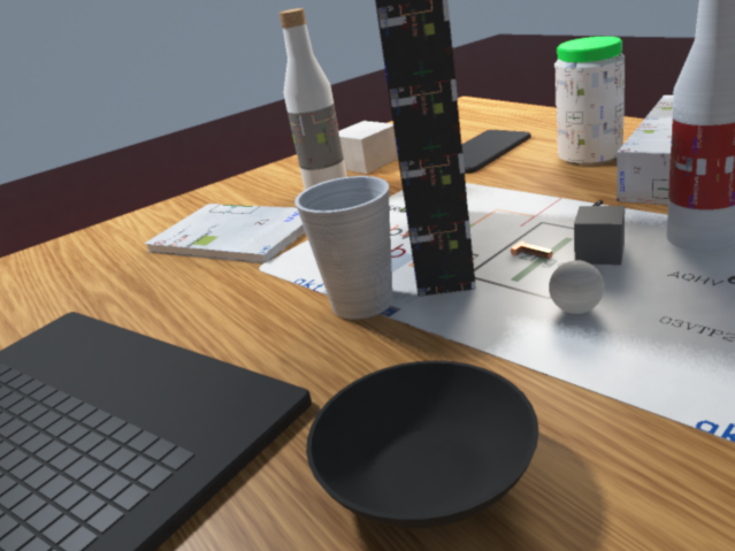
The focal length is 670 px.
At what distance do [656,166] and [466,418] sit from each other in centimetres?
39.4

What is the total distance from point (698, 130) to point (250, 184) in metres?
0.622

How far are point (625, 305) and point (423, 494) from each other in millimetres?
251

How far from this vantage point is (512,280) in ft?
1.982

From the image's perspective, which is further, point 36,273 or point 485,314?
point 36,273

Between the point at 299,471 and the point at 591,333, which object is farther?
the point at 591,333

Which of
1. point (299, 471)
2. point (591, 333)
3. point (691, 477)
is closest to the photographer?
point (691, 477)

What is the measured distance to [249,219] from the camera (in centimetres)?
82.3

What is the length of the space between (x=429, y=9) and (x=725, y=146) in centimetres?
27.1

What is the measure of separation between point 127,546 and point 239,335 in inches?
9.46

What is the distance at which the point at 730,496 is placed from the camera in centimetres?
36.0

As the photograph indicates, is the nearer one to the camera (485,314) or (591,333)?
(591,333)

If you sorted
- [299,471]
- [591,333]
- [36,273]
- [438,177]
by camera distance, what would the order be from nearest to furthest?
[299,471] → [591,333] → [438,177] → [36,273]

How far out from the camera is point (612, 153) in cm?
81.8

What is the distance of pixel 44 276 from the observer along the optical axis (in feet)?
2.608

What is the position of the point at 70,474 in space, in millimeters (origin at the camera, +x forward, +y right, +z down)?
(445, -198, 133)

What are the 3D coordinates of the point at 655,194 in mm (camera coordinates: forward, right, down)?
(695, 300, -84)

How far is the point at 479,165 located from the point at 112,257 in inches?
18.88

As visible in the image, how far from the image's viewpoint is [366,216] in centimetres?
53.6

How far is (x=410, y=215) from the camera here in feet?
1.862

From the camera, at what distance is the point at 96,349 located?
1.945ft

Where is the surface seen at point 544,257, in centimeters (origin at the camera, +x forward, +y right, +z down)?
(63.0, 16.8, -1.7)

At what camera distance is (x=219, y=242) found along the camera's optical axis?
2.531 feet
